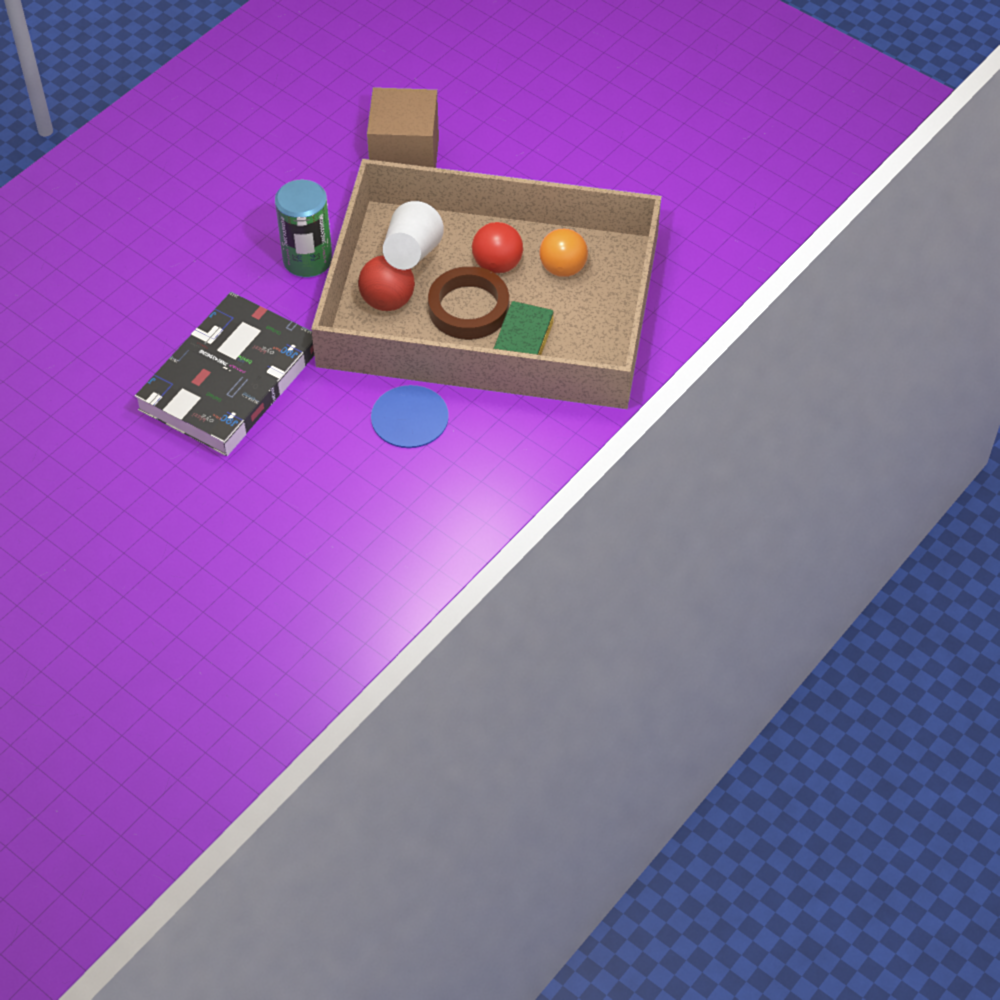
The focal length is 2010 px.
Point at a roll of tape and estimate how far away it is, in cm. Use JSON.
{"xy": [468, 280], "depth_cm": 262.1}
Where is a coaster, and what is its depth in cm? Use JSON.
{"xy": [409, 416], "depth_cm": 250.6}
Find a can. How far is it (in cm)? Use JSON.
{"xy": [304, 228], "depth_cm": 256.5}
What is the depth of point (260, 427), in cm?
250.1
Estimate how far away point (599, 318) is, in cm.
259.9
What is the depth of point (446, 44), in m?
2.906
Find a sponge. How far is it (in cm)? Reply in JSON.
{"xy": [525, 329], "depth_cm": 255.5}
